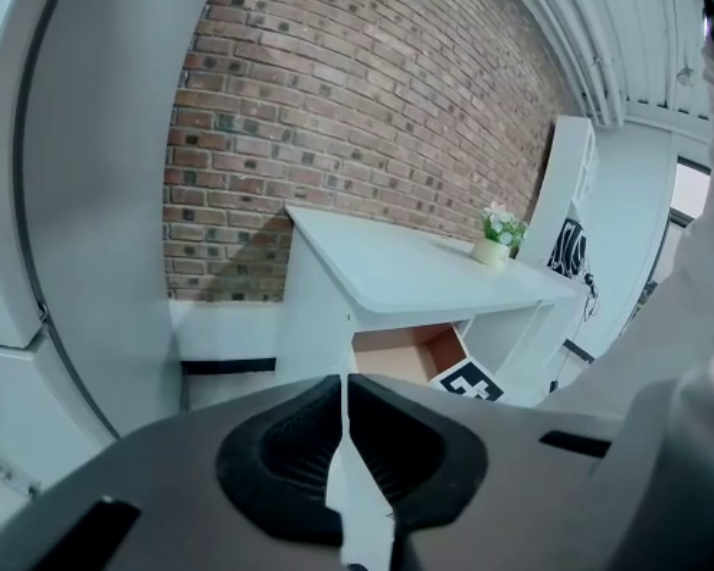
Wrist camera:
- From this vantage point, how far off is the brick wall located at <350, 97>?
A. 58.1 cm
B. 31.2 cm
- A.
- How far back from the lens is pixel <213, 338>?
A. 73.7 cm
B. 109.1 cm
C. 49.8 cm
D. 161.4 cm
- A.
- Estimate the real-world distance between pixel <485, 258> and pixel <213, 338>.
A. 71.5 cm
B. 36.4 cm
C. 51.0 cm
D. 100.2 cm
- D.
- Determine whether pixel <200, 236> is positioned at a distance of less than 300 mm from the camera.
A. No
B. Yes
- A.
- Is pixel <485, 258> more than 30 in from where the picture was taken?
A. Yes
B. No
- B.
